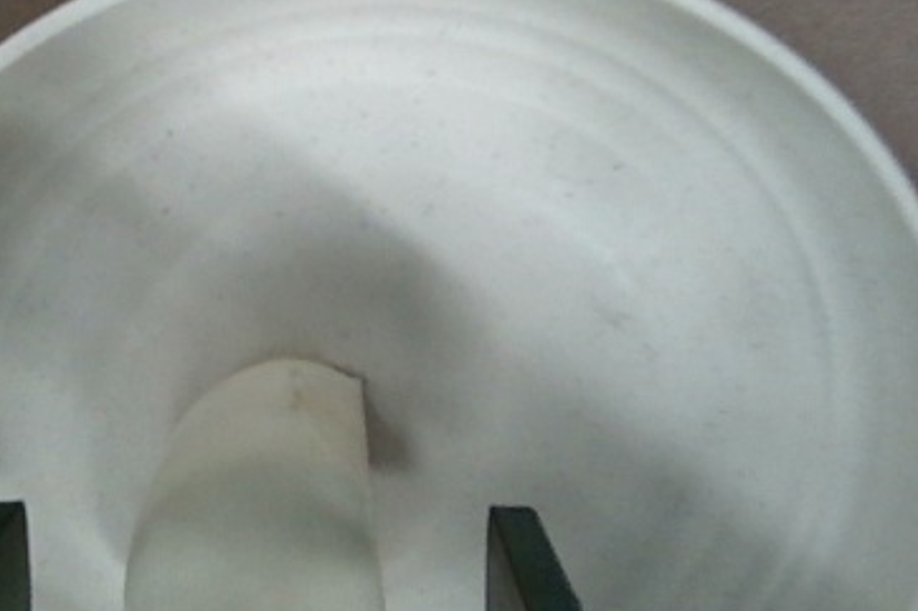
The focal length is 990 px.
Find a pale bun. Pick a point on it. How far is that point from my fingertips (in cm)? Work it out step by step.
Where the fingertips would meet: pixel (255, 580), depth ≈ 16.4 cm
Pale bun: pixel (272, 564), depth ≈ 14.4 cm
Forward = object depth − fingertip depth = 14.4 − 16.4 = -2.0 cm
Right of the fingertips ≈ 0.4 cm
Down from the fingertips ≈ -1.0 cm
Distance = √(forward² + right² + down²) = √((-2.0)² + 0.4² + (-1.0)²) = 2.3 cm
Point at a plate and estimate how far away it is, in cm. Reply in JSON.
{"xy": [640, 226], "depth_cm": 16.7}
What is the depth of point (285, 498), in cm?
14.9
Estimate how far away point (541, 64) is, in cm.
15.7
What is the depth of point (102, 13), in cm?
14.4
